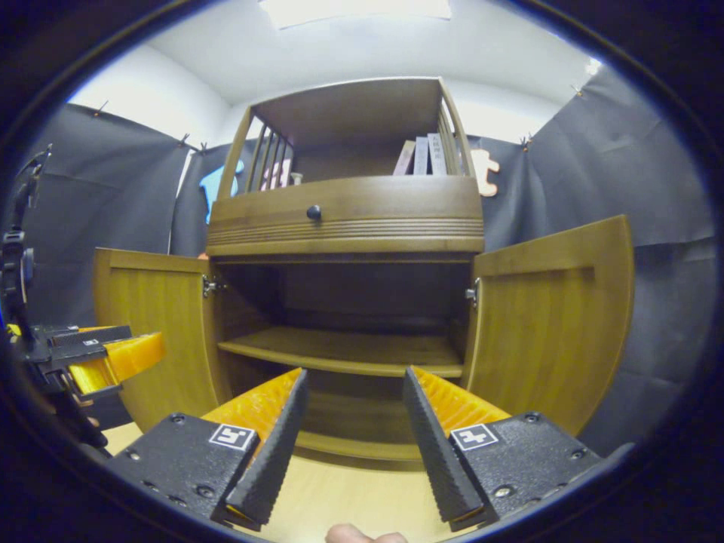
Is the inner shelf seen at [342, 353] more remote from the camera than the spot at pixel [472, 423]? Yes
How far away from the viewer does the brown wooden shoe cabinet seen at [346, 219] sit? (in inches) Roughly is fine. Roughly 15 in from the viewpoint.
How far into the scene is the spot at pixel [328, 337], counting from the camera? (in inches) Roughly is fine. 23 in, roughly.
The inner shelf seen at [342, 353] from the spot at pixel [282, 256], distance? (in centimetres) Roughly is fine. Just about 25 cm.
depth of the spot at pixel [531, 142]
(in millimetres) The spot at pixel [531, 142] sits about 932 mm away.
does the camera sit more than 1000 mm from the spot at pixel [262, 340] No
